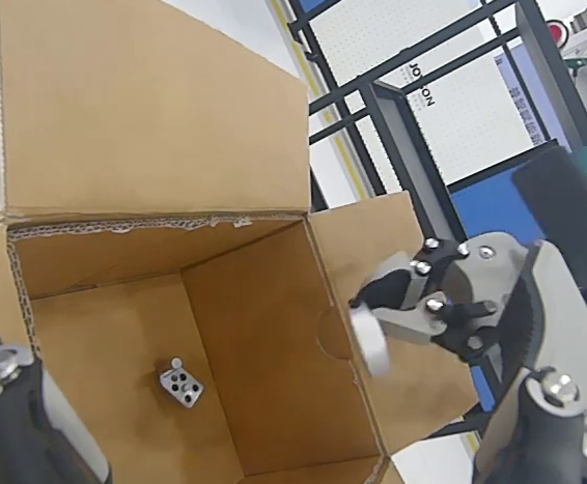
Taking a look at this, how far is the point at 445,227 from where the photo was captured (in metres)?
1.184

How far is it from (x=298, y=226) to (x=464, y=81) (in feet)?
9.349

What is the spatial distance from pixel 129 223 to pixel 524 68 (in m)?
3.125

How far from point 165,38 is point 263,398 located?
34.2cm

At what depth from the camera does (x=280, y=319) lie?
474 mm

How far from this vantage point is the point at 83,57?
227mm

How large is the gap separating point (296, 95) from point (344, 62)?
3103mm

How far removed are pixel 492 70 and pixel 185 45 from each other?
2993mm

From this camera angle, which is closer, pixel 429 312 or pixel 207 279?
pixel 429 312

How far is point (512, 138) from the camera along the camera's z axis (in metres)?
2.924

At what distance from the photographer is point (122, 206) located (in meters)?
0.249

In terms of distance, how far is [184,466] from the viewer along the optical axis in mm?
435

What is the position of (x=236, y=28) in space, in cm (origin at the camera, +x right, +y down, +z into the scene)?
(-29.4, -111.1, 254.3)

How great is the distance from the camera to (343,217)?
1.559 ft

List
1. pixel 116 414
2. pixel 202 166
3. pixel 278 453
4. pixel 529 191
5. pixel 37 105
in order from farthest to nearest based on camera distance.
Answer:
pixel 278 453 > pixel 116 414 > pixel 202 166 > pixel 529 191 > pixel 37 105

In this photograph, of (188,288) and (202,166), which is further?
(188,288)

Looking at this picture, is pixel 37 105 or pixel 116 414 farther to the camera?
pixel 116 414

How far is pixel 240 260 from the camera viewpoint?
488mm

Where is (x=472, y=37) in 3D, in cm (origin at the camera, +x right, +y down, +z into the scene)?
(107.9, -123.0, 294.3)

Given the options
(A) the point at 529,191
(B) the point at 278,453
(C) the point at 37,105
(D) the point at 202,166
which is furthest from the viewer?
(B) the point at 278,453

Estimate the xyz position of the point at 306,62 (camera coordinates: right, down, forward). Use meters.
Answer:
(0.088, -1.219, 3.344)

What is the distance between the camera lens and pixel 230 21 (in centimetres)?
251.1

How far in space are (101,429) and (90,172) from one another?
0.762ft
